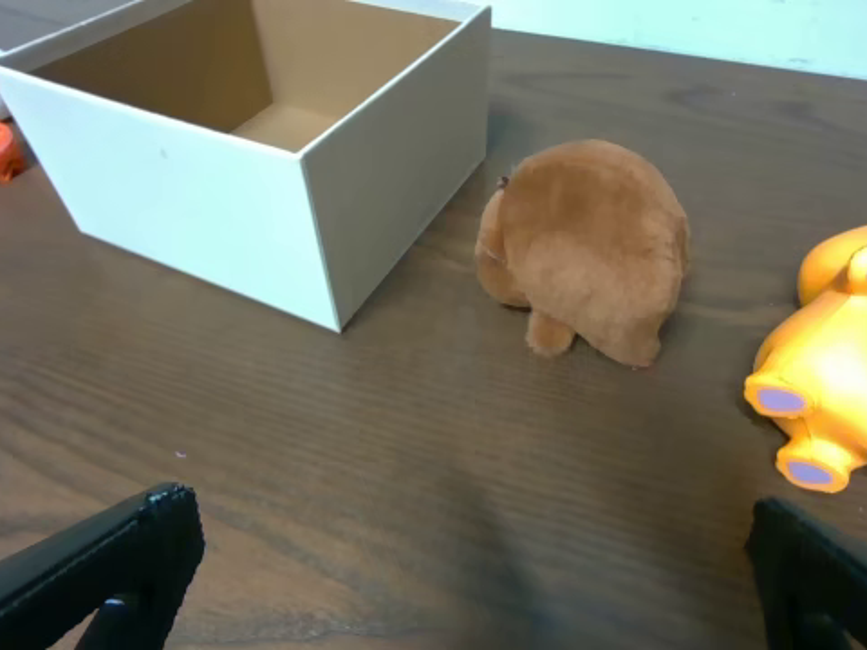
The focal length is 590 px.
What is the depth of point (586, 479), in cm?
24.4
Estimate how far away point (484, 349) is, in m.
0.292
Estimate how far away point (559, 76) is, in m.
0.503
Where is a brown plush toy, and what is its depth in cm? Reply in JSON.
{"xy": [580, 246], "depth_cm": 24.7}
